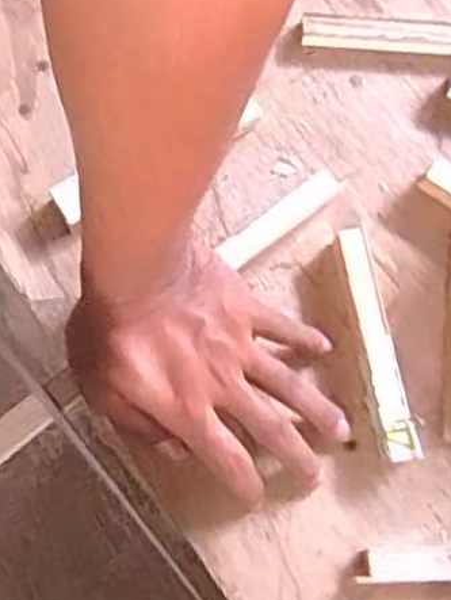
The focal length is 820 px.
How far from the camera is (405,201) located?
0.540m

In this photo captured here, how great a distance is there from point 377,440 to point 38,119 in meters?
0.293

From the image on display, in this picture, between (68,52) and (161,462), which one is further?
(161,462)

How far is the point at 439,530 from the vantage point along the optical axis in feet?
1.645

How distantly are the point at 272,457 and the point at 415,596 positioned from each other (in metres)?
0.117

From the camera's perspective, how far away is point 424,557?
484 mm

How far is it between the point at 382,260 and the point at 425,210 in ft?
0.146

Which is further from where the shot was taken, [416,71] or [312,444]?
[416,71]

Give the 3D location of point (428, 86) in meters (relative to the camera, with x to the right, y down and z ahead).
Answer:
(0.137, -0.145, 0.556)

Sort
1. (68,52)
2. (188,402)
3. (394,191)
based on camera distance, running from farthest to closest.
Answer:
(394,191)
(188,402)
(68,52)

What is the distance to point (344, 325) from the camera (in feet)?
1.702

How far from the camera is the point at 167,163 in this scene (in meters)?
0.319

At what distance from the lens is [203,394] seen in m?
0.456

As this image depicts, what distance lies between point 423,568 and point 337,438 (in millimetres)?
86

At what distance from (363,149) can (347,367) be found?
0.476 feet

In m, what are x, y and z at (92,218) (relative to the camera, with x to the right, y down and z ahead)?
(-0.062, -0.038, 0.383)

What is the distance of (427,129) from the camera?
551 millimetres

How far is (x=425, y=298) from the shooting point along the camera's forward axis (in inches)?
20.79

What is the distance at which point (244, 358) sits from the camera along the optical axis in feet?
1.543

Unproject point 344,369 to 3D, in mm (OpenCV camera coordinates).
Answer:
(73, 42, 514)

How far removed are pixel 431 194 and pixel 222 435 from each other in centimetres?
21.2

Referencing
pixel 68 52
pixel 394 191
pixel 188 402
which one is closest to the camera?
pixel 68 52

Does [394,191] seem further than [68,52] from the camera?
Yes
